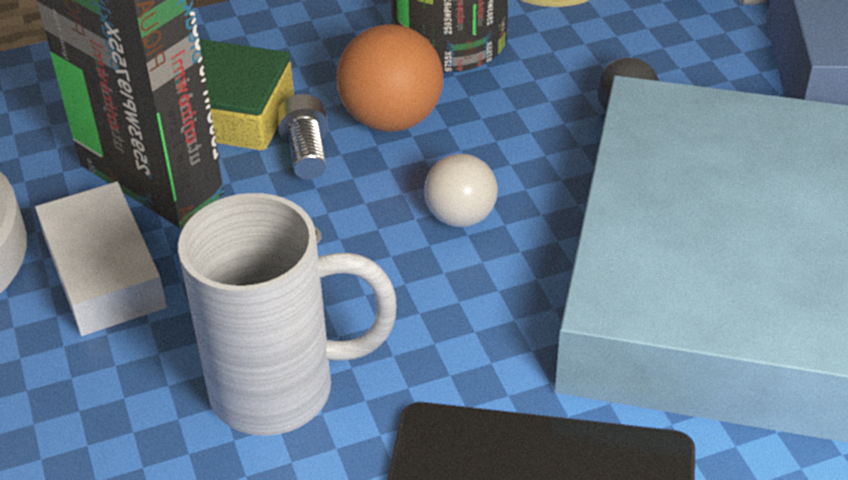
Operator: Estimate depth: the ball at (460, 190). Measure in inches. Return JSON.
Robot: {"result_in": 30.4}
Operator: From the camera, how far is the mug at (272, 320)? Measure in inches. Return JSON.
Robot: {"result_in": 25.1}
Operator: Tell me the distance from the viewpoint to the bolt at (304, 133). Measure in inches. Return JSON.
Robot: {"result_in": 32.6}
